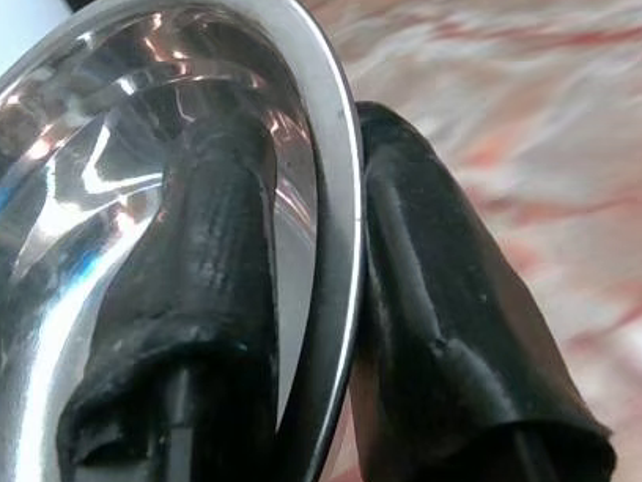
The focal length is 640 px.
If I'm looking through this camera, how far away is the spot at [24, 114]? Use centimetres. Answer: About 16.0 cm from the camera.
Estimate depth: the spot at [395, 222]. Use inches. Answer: About 2.6 in from the camera.
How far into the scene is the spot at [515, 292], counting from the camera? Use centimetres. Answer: 6.6 cm.
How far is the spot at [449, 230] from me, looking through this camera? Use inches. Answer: Roughly 2.6 in from the viewpoint.
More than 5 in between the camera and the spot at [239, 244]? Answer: No.
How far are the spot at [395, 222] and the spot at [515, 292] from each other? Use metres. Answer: Best guess: 0.014 m.
